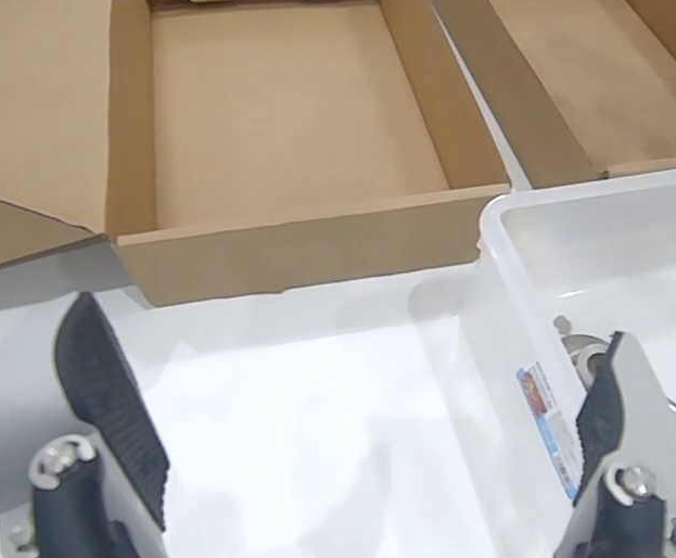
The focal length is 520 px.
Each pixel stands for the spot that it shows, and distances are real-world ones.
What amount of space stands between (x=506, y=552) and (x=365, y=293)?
16.2 cm

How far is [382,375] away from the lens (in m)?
0.298

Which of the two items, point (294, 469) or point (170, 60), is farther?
point (170, 60)

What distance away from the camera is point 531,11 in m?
0.495

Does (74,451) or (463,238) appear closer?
(74,451)

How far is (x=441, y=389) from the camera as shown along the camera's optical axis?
0.296 meters

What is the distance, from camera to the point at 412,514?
26.1 cm

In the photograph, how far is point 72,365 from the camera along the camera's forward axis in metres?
0.091

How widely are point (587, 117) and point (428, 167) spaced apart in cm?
15.0

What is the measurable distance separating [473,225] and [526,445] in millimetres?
126

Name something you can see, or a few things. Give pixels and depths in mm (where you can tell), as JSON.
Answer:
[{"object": "clear tray", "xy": [499, 224]}, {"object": "white bench", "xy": [292, 430], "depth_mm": 279}]

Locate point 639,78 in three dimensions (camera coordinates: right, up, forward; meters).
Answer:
(0.259, 0.172, 0.452)

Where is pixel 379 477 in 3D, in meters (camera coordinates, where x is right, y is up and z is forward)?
(0.022, -0.105, 0.269)

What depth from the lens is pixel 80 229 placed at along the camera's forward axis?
245 mm

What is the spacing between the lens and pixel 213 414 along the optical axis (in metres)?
0.282

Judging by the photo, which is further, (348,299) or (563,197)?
(348,299)

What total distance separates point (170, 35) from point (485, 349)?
0.360 metres

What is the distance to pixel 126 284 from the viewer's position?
31.9 centimetres
